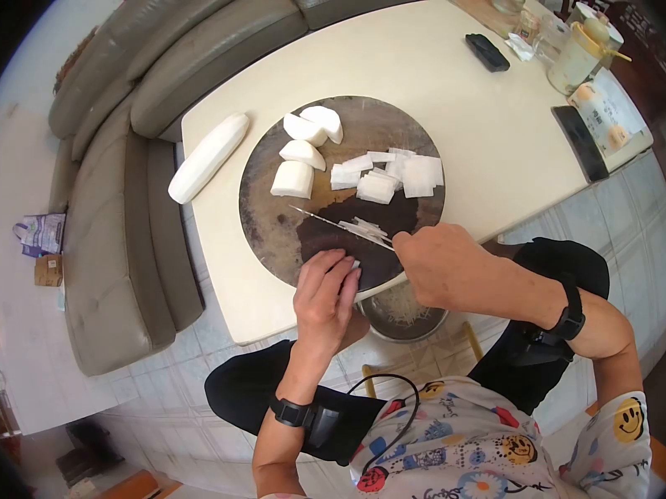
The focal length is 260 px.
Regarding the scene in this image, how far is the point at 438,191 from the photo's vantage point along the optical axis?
0.31 meters

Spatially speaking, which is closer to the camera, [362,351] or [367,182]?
[367,182]

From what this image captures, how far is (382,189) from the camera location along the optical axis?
0.32 m

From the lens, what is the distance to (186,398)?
1037 millimetres

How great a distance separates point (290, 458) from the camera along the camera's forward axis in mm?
278

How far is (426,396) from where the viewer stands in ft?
1.11

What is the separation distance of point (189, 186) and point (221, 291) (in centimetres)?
20.8

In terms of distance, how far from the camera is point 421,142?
0.32 meters

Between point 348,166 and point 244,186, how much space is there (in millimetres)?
174

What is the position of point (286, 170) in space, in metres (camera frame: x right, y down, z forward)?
(-0.066, -0.112, 0.349)

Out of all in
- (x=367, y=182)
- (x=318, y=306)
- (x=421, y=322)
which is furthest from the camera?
(x=421, y=322)

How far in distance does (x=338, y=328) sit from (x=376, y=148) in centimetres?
24.9

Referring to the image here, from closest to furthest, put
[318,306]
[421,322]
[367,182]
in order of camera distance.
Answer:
[318,306] → [367,182] → [421,322]

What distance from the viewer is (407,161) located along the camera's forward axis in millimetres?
312

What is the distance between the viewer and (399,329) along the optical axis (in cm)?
77.5

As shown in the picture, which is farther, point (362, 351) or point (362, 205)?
point (362, 351)

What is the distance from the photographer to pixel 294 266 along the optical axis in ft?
1.17

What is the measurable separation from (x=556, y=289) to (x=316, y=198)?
0.32 meters

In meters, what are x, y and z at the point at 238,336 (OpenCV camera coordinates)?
(-0.173, 0.155, 0.421)

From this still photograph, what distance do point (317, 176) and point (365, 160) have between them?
74 mm

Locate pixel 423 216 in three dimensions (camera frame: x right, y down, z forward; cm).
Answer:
(11.6, -4.4, 31.6)

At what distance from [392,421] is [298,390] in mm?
170

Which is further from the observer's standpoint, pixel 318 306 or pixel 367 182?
pixel 367 182
